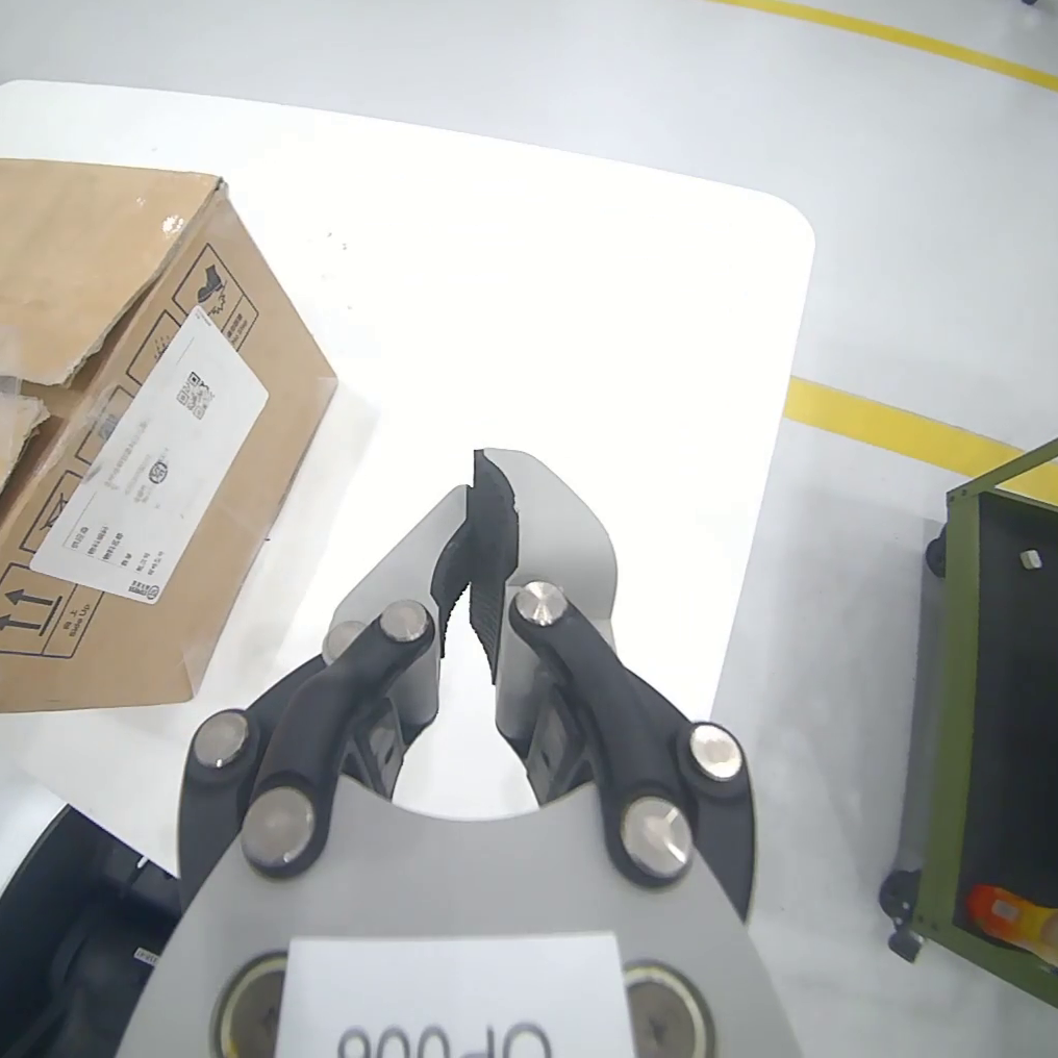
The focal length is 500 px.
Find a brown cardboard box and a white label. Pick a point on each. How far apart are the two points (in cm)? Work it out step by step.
Brown cardboard box: pixel (9, 307), depth ≈ 20.5 cm
White label: pixel (125, 529), depth ≈ 22.2 cm
Gap across the image ≈ 10.5 cm
Depth gap = 22.2 - 20.5 = 1.7 cm
Distance = sqrt(gap across the image^2 + depth gap^2) = sqrt(10.5^2 + 1.7^2) = 10.6 cm
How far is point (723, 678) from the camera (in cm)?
82.4
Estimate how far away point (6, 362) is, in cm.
19.2
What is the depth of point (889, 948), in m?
0.639
